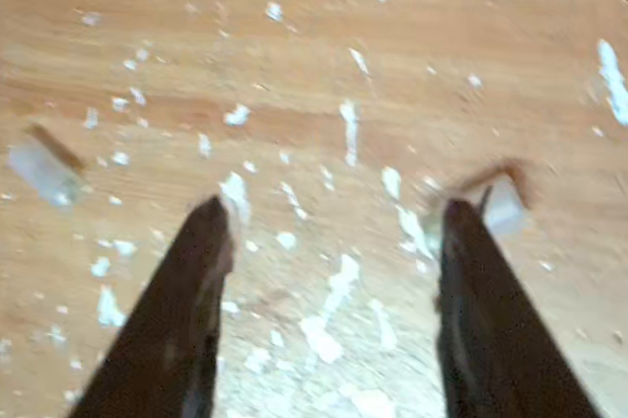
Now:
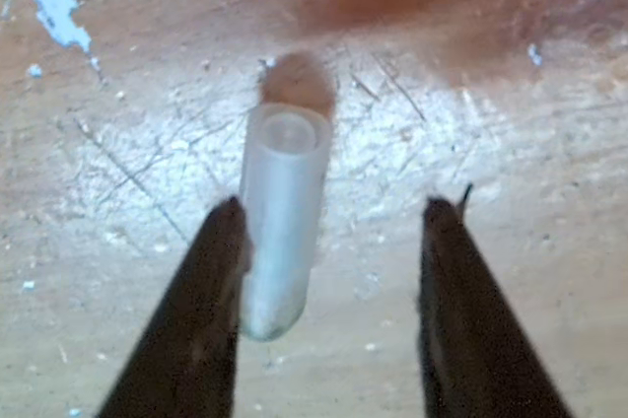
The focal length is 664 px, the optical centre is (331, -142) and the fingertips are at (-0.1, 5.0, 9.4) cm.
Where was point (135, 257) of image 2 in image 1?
[625, 272]
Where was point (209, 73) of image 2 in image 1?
out of view
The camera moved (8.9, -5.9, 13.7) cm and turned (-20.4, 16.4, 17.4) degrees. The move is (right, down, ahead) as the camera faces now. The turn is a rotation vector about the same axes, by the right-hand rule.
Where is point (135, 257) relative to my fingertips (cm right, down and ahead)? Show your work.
Same point in image 1: (625, 272)
Lens distortion: small
Corrected for the turn = (625, 272) rotated by (20.4, -16.4, -17.4) degrees = (455, -82)
Disparity in y = -82 - 257 = -339 px
Pixels from centre = -82 - (-142) = 60 px
Depth = (focal length * move down - pixels from centre * move ahead) / disparity = (664 * (-5.9) - 60 * 13.7) / (-339) = (-3917.6 - 822) / (-339) = -4739.6 / (-339) = 14.0 cm
Right of the camera: about -4.1 cm
Down from the camera: about 7.9 cm
From the fingertips = (right, down, depth) - fingertips = (-4.1, 7.9, 14.0) - (-0.1, 5.0, 9.4) = (-4.0, 2.9, 4.6) cm
Between the fingers? no
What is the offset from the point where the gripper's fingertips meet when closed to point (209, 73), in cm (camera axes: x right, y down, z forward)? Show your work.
Same point in image 1: out of view, so can't triangulate
Estimated depth: about 12.5 cm
Right of the camera: about -2.3 cm
Down from the camera: about 3.8 cm
From the fingertips = (right, down, depth) - fingertips = (-2.3, 3.8, 12.5) - (-0.1, 5.0, 9.4) = (-2.2, -1.2, 3.1) cm
Between the fingers? no
